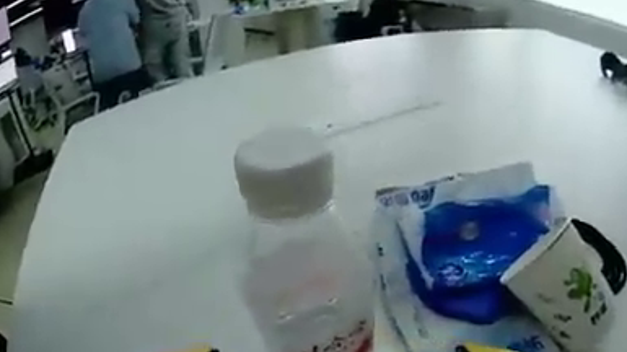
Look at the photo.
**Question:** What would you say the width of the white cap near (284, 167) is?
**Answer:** roughly 2.9 centimetres

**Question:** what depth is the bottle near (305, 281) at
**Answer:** Around 11.7 centimetres.

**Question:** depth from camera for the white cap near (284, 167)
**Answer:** That's 9.5 centimetres.

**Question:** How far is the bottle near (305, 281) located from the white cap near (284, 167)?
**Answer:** About 4.3 centimetres apart.

